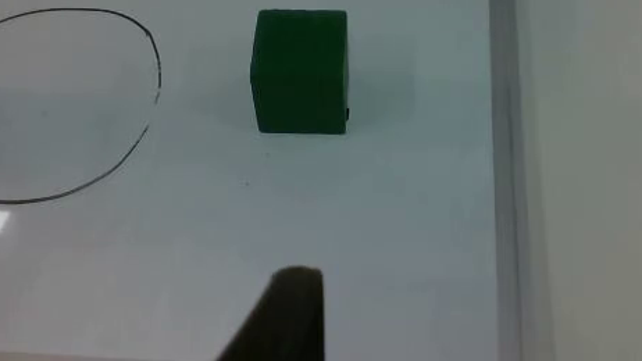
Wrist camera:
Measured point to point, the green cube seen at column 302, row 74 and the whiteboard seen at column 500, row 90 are 4.9 inches apart.
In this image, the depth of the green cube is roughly 16.8 inches.
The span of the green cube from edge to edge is 2.0 inches.
